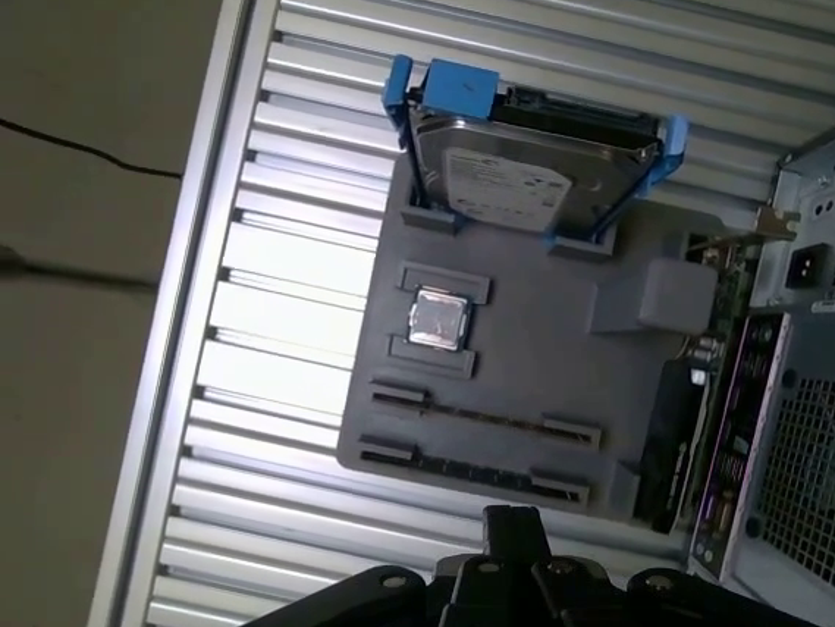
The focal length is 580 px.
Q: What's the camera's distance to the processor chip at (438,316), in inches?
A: 14.0 inches, roughly.
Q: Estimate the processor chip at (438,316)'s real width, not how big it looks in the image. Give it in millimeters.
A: The processor chip at (438,316): about 35 millimeters.
